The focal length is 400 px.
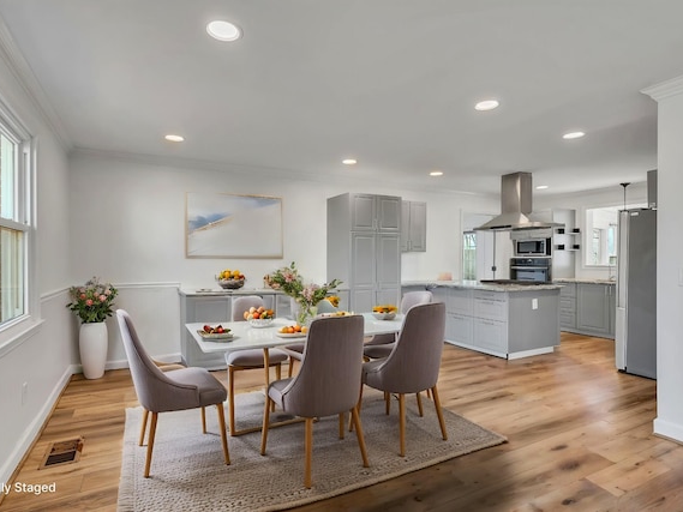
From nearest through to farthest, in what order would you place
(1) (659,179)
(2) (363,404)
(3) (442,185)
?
(1) (659,179), (2) (363,404), (3) (442,185)

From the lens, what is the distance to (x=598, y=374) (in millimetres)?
4347

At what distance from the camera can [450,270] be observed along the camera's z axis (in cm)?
693

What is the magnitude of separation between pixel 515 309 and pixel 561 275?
2.62 meters

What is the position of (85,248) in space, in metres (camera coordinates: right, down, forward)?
(-2.83, -0.08, 4.35)

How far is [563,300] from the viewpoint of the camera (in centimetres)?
680

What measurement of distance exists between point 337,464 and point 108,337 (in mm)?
3328

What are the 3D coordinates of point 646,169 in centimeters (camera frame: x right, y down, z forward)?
(390, -111, 525)

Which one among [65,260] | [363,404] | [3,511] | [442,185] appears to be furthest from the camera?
[442,185]

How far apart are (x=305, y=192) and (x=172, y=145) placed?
1946 millimetres

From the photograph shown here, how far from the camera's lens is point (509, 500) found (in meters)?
2.08

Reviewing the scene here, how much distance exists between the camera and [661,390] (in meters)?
2.86

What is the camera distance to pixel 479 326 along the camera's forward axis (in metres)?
5.35

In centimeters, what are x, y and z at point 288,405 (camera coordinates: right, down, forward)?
(-29, 83, 221)

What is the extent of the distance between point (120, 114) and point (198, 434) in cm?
259

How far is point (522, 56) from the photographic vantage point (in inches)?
93.0

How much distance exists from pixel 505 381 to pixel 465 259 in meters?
3.89

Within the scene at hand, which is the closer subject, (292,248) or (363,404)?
(363,404)

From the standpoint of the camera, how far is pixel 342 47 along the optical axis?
7.30ft

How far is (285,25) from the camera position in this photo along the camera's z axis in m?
2.01

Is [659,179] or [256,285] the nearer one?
[659,179]

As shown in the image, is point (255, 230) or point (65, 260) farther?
point (255, 230)

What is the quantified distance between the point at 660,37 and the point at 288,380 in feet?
9.23
